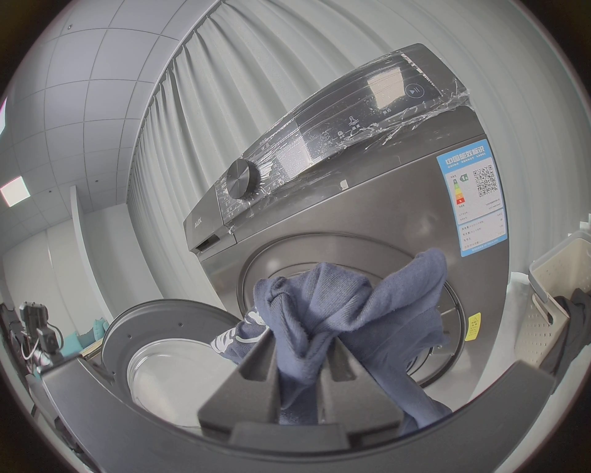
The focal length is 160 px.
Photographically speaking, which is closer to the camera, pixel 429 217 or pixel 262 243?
pixel 429 217

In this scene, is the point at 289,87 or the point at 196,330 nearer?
the point at 196,330

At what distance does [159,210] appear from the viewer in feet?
5.073

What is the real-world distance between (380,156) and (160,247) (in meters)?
2.628

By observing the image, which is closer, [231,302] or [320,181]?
[320,181]

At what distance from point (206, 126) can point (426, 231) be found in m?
1.291

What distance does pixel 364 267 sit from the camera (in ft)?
0.633

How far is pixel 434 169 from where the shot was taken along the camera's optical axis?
0.118 metres

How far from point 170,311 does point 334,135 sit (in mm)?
421

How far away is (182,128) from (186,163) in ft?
1.170

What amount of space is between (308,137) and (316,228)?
11.0cm

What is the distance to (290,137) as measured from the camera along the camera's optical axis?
0.177 metres

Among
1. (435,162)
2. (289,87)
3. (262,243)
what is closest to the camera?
(435,162)

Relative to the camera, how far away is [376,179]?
0.148m

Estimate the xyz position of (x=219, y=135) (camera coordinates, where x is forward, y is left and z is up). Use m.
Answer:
(0.857, 0.485, 0.635)

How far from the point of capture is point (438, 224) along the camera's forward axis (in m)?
0.131

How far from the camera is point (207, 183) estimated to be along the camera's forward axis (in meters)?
1.003

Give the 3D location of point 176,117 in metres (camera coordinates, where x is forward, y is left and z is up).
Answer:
(0.995, 1.049, 1.035)

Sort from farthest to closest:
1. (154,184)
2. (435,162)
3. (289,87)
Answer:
(154,184)
(289,87)
(435,162)

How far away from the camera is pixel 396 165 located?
13.4 cm

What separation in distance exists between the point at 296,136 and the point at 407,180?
13.3cm

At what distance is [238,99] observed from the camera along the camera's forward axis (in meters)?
0.755

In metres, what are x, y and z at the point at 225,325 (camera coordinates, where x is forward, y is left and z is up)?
(0.315, 0.160, -0.203)
